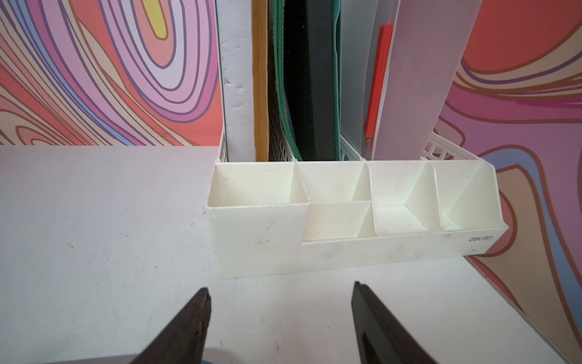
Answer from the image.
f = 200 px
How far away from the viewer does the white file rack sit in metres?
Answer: About 0.189 m
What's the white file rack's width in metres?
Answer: About 0.112 m
